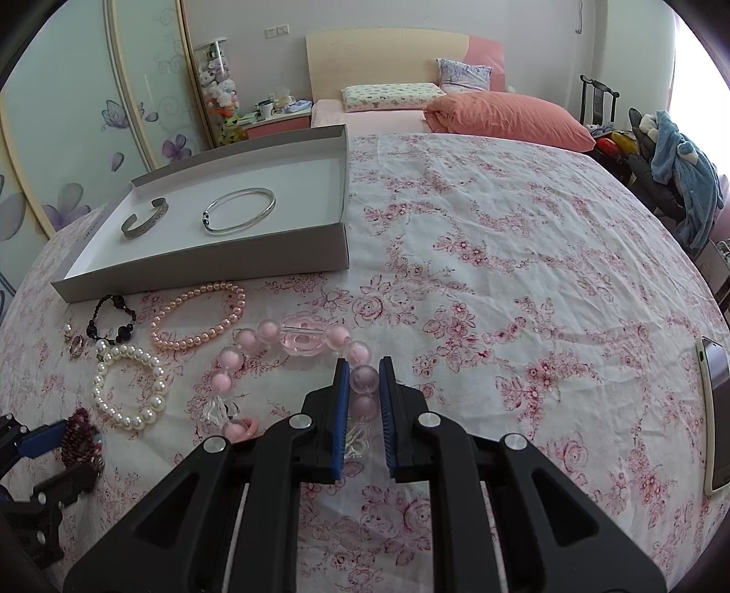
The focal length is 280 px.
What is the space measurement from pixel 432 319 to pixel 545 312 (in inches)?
2.81

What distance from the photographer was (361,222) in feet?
0.665

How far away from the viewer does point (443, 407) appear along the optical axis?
0.115 m

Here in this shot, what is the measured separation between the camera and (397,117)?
1283mm

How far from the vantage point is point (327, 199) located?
0.224 metres

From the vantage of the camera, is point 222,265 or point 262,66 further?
point 262,66

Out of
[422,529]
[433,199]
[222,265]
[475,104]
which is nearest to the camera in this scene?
[422,529]

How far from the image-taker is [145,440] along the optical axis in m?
0.103

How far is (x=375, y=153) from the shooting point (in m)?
0.291

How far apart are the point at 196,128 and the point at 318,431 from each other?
2.306 metres

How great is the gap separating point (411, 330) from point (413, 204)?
0.118 meters

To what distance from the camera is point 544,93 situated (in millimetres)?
1628

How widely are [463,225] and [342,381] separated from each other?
15.0 centimetres

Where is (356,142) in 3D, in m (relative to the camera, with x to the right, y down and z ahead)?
(-0.010, -0.196, 0.320)

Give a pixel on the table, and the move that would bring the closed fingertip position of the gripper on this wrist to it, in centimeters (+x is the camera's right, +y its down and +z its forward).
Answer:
[525, 283], offset (10.0, -4.4, 2.7)

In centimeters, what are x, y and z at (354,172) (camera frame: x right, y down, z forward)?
(-1.0, -12.2, 26.0)

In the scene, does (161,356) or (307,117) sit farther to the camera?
(307,117)

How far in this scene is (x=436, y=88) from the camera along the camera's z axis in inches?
57.29

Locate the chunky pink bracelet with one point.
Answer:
[292,340]
